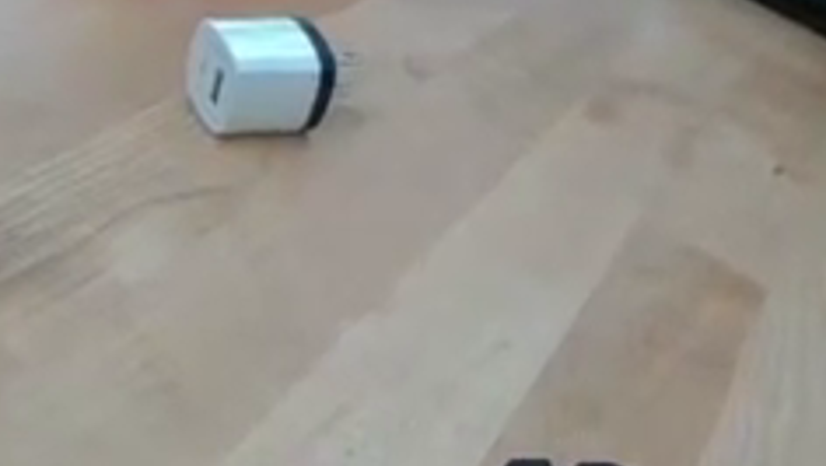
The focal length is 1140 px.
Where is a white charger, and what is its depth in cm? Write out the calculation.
Position in the image: (264, 61)
Edge pixels: (187, 77), (337, 77)
Size in pixels = 337 - 187 = 150 px
Actual size: about 4.4 cm
Depth = focal length * actual size / size in pixels = 1140 * 4.4 / 150 = 33.4 cm
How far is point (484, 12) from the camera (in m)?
0.48
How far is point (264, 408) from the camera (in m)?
0.26
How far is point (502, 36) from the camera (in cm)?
46.4
